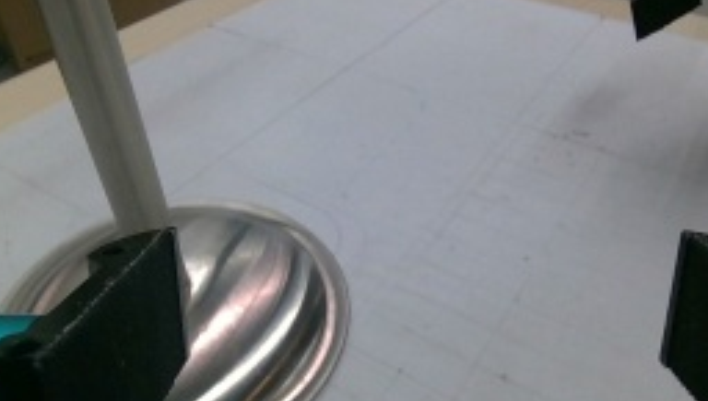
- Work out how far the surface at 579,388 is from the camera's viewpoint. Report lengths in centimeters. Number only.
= 22.8
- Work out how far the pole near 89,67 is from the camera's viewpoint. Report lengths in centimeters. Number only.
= 17.6
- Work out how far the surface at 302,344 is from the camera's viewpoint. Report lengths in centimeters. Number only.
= 23.9
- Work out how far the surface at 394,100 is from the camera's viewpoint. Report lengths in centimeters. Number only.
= 39.4
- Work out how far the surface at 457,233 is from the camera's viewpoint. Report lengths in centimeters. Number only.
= 29.6
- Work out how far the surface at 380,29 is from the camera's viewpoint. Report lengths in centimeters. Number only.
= 47.8
